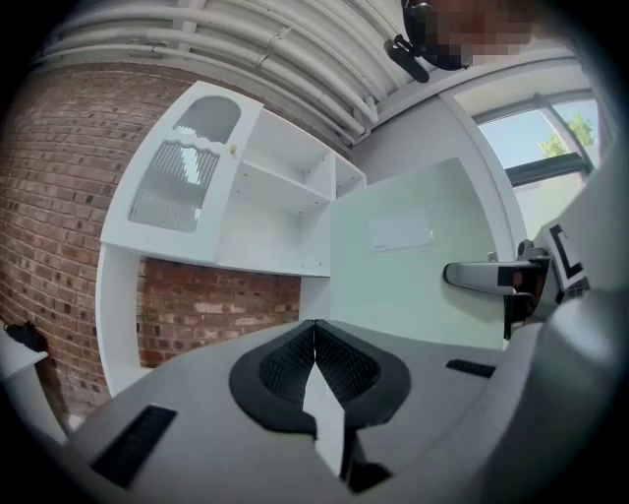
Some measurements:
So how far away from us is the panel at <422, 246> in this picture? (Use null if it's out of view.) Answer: Depth: 16.5cm.
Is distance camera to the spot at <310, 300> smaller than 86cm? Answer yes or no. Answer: Yes
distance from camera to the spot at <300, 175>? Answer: Roughly 84.8cm.
